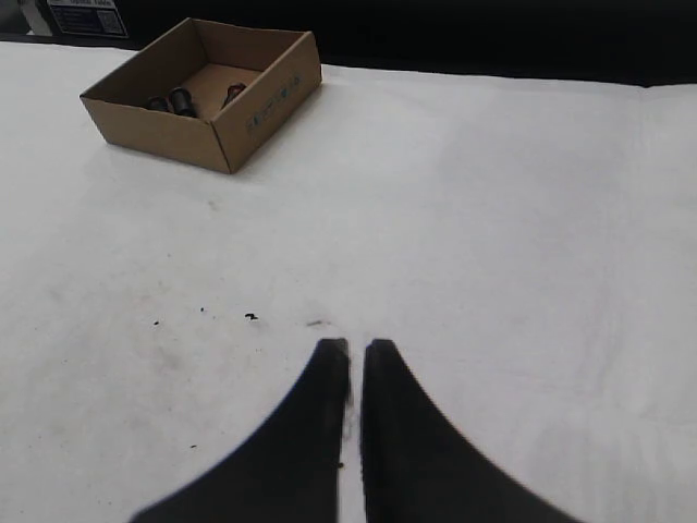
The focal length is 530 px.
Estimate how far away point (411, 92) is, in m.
0.490
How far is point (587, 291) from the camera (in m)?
0.316
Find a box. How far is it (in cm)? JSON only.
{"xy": [164, 130], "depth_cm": 44.3}
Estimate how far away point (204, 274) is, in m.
0.376
